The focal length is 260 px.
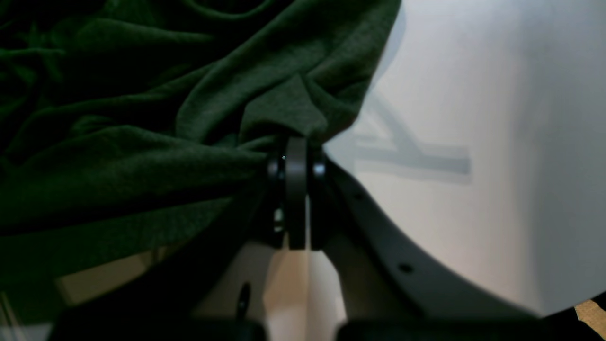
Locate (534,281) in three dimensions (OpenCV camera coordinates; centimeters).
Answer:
(11.2, 5.4, 12.4)

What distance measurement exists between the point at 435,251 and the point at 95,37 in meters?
0.210

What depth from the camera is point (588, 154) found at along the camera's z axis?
0.119 metres

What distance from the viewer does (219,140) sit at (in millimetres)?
138

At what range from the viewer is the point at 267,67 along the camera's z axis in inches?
5.18

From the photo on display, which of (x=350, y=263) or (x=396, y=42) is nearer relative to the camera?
(x=350, y=263)

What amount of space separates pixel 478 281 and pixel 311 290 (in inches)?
3.33

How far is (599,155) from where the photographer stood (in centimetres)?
11.9

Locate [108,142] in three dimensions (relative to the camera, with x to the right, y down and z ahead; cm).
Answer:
(-9.8, -1.4, 12.9)

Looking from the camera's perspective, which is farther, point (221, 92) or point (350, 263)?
point (221, 92)

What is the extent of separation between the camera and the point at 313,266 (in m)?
0.142

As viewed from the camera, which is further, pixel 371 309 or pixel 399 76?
pixel 399 76

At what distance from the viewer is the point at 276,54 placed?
0.131 metres

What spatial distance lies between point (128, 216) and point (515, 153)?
194mm

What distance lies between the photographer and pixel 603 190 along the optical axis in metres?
0.119

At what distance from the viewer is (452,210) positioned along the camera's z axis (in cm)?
13.0

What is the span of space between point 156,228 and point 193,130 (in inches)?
2.07

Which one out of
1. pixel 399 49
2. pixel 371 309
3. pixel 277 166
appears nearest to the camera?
pixel 371 309

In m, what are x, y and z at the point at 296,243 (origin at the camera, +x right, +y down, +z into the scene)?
(-0.003, 0.028, 0.099)

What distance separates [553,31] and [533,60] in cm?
1.6

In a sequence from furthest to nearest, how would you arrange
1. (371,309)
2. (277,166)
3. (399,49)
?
(399,49)
(277,166)
(371,309)

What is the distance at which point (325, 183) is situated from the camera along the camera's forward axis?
0.299 ft

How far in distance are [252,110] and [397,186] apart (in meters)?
0.083
